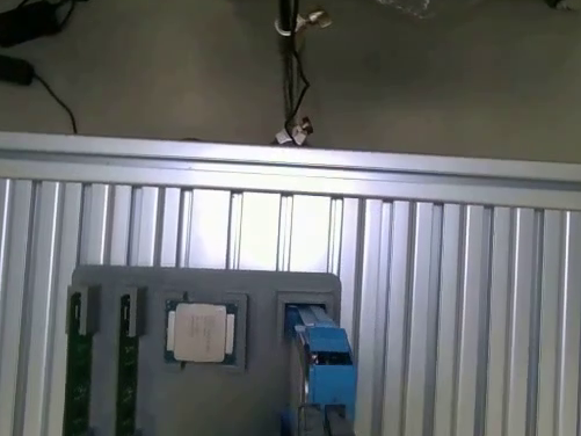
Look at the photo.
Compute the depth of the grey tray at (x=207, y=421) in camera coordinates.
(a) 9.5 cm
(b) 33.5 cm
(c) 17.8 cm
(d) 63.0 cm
b
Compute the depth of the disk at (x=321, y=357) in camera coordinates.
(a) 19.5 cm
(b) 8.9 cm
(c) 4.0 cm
a
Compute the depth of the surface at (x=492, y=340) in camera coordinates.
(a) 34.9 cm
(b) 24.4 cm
a
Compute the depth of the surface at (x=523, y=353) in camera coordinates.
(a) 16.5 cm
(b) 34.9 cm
b
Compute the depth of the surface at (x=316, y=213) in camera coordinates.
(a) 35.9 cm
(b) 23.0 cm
a
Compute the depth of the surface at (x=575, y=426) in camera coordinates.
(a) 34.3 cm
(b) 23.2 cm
a
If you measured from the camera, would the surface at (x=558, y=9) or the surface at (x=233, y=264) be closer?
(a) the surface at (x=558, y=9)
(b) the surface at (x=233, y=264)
b
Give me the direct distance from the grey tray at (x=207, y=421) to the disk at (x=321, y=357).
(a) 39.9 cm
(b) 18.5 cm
b
